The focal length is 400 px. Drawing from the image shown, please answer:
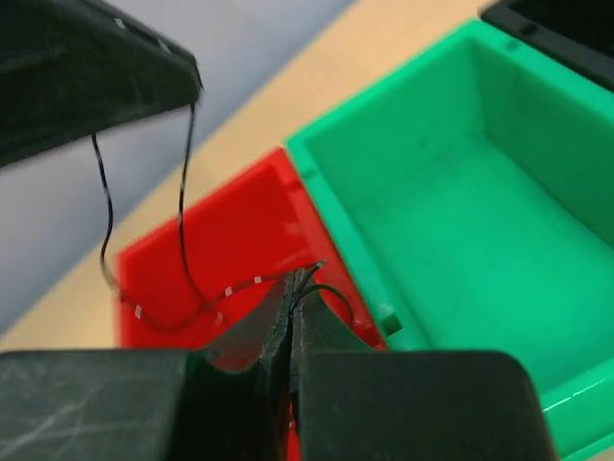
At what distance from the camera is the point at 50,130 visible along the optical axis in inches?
4.76

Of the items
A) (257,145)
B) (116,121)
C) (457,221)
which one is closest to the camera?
(116,121)

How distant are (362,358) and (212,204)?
202mm

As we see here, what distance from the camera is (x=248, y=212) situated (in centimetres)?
23.5

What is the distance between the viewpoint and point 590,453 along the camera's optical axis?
0.436 feet

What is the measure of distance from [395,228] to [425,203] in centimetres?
2.5

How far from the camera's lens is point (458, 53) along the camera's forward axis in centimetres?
20.3

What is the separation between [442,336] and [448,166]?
10.9 centimetres

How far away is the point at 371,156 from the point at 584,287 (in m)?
0.127

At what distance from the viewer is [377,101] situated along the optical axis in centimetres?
21.0

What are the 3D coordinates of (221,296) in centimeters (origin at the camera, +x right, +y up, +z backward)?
(-5.9, -4.6, -27.6)

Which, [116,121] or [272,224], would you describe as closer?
[116,121]

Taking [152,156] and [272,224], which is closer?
[272,224]

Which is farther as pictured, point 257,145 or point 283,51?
point 283,51

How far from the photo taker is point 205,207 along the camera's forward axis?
8.85 inches

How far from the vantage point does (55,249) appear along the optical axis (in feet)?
1.425

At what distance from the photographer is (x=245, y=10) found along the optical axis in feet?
1.343

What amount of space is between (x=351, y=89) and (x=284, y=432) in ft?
1.105

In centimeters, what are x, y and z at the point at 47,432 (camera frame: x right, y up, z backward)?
(-2.0, -1.5, -3.0)

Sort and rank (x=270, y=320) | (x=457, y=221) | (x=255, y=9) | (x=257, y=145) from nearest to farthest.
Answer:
(x=270, y=320)
(x=457, y=221)
(x=257, y=145)
(x=255, y=9)

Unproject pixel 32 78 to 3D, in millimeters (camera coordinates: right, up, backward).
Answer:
(-79, 44, -113)

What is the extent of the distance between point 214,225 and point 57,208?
0.906 feet

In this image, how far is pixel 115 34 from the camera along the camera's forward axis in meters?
0.112
